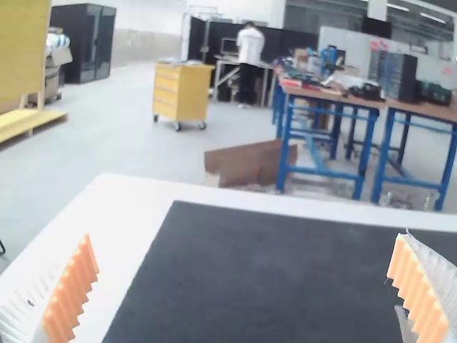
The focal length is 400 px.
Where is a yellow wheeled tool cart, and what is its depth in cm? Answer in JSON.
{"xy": [181, 96], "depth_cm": 424.9}
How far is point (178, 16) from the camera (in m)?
7.418
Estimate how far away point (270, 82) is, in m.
6.366
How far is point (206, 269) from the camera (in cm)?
70.9
